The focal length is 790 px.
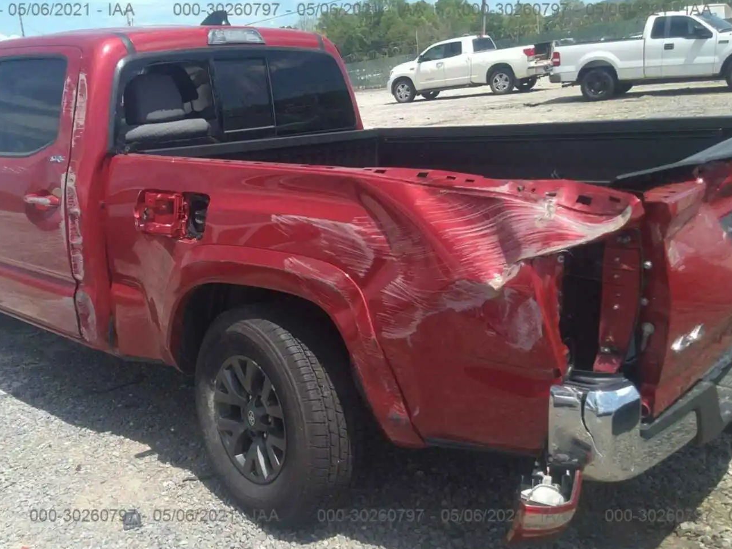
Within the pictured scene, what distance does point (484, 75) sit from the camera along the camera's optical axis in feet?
83.1

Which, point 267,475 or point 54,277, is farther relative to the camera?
point 54,277

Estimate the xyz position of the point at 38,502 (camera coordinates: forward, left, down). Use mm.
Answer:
(3400, 1468, 1024)

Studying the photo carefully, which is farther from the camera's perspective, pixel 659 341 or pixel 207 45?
pixel 207 45

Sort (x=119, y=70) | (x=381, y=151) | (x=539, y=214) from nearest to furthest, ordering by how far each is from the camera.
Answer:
(x=539, y=214), (x=119, y=70), (x=381, y=151)

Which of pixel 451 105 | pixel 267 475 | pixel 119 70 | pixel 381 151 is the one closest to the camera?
pixel 267 475

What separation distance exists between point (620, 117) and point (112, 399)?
13.8 m

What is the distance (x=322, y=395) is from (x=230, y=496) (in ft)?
2.78

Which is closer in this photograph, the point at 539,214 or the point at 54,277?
the point at 539,214

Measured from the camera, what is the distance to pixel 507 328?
2.33 metres

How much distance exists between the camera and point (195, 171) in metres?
3.11

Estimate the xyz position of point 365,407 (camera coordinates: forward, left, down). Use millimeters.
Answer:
(3182, 3, 541)

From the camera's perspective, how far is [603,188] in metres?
2.30

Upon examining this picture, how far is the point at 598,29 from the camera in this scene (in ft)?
114

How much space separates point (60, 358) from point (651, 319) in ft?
13.4

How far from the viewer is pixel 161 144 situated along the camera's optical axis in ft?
12.6

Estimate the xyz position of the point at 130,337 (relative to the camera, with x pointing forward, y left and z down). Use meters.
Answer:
(3.62, 1.11, 0.29)

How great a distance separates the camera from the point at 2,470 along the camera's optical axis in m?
3.70

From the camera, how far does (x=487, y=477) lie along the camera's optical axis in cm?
347

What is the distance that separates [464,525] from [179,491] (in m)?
1.27

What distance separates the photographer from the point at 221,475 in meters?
3.32

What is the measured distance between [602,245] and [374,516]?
5.04ft

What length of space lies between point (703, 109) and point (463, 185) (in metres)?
14.2
